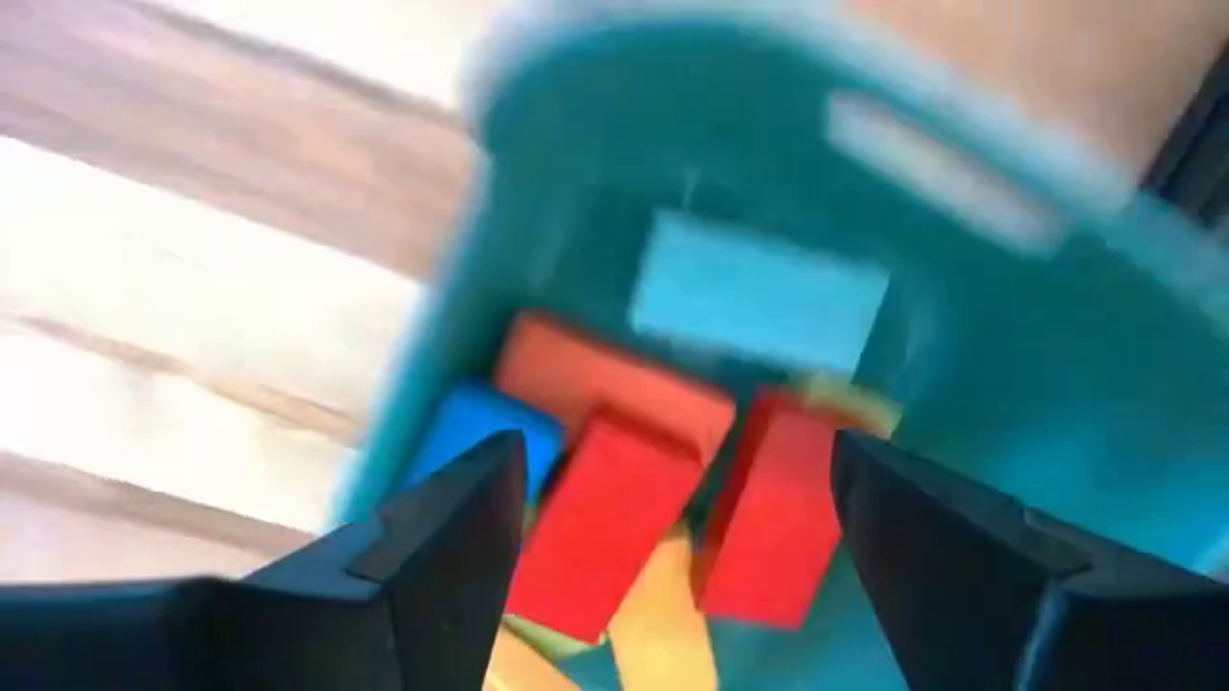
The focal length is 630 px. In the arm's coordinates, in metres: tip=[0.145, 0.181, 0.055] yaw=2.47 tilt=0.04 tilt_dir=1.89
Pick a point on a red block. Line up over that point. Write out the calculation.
Red block: pixel (611, 507)
Going straight down, the gripper lands at: (662, 337)
Gap right in the image ~ -0.014 m
Gap up in the image ~ -0.039 m
Image right, in the arm's axes = (cos(yaw), sin(yaw)) = (cos(2.47), sin(2.47)) = (-0.783, 0.622)
Image up, in the arm's axes = (-sin(yaw), cos(yaw)) = (-0.622, -0.783)
Move = gap right * image right + gap up * image up = -0.014 * (-0.783, 0.622) + (-0.039) * (-0.622, -0.783) = (0.035, 0.022) m
Goal = tip + move = (0.145, 0.181) + (0.035, 0.022) = (0.180, 0.203) m
Length of the move = sqrt(0.035**2 + 0.022**2) = 0.041 m
Already lined up (within 0.02 m)? 0.041 >= 0.02, so no
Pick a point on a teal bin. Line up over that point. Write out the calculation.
Teal bin: pixel (1047, 354)
Going straight down, the gripper lands at: (662, 337)
Gap right in the image ~ 0.113 m
Gap up in the image ~ -0.010 m
Image right, in the arm's axes = (cos(yaw), sin(yaw)) = (cos(2.47), sin(2.47)) = (-0.783, 0.622)
Image up, in the arm's axes = (-sin(yaw), cos(yaw)) = (-0.622, -0.783)
Move = gap right * image right + gap up * image up = 0.113 * (-0.783, 0.622) + (-0.010) * (-0.622, -0.783) = (-0.082, 0.078) m
Goal = tip + move = (0.145, 0.181) + (-0.082, 0.078) = (0.063, 0.259) m
Length of the move = sqrt((-0.082)**2 + 0.078**2) = 0.113 m
Already lined up (within 0.02 m)? 0.113 >= 0.02, so no
